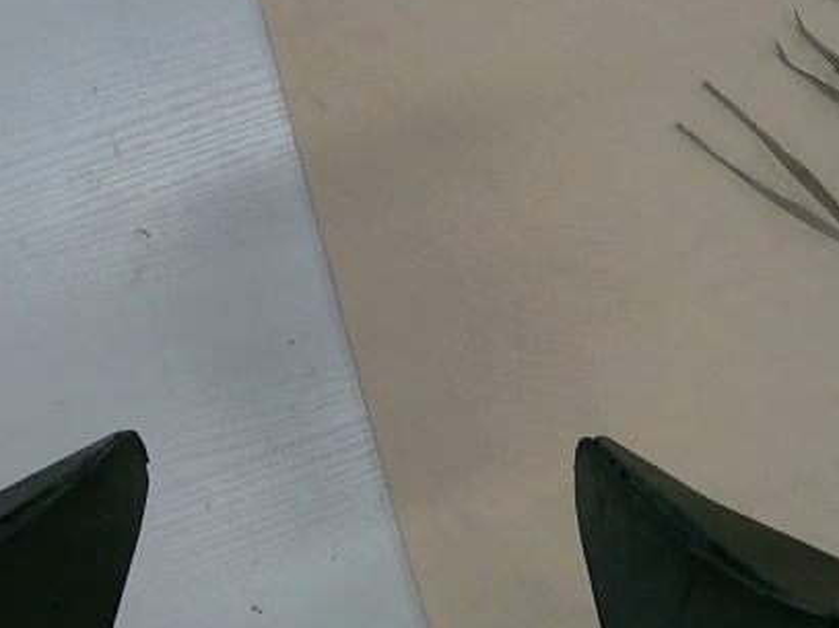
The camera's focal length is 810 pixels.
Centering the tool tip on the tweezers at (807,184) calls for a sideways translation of 182 millimeters to the right.
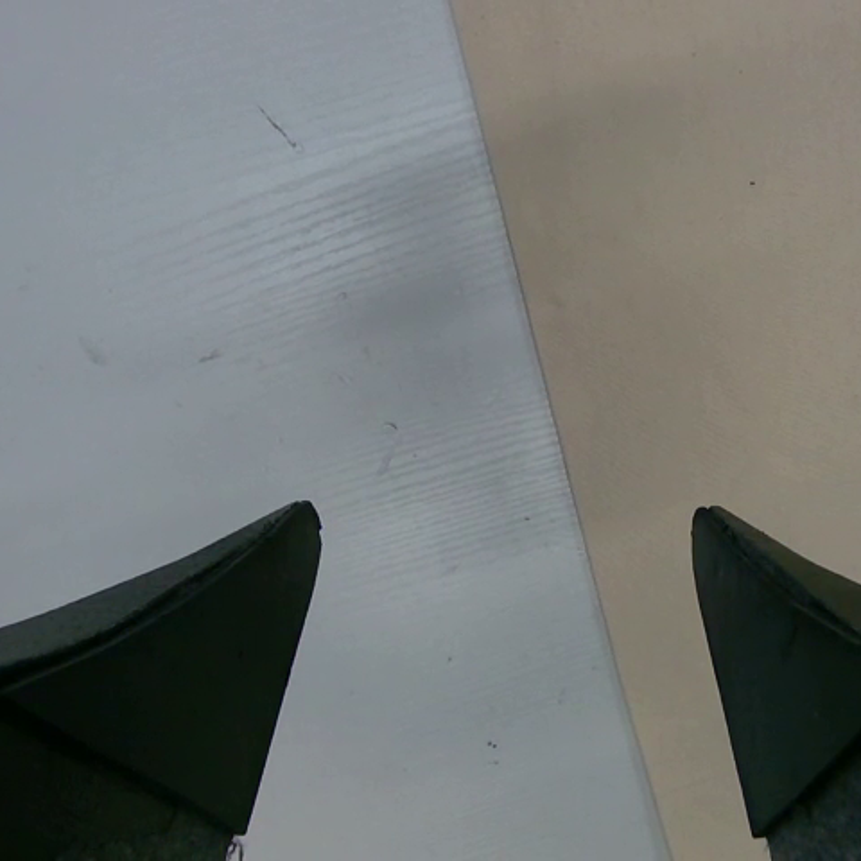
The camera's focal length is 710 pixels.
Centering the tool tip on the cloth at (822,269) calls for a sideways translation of 122 millimeters to the right.
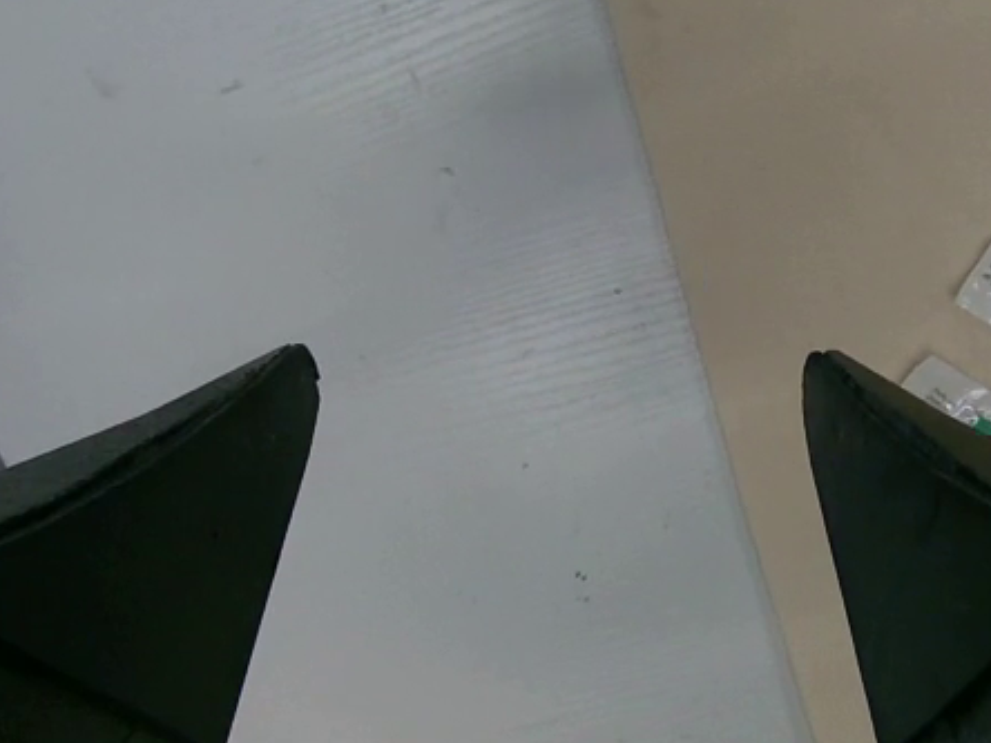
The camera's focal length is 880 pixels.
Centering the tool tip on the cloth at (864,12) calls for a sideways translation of 87 millimeters to the right.
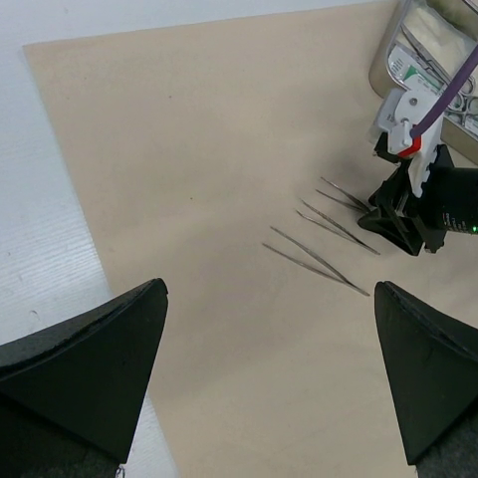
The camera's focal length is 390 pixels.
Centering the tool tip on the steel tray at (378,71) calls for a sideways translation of 108 millimeters to the right.
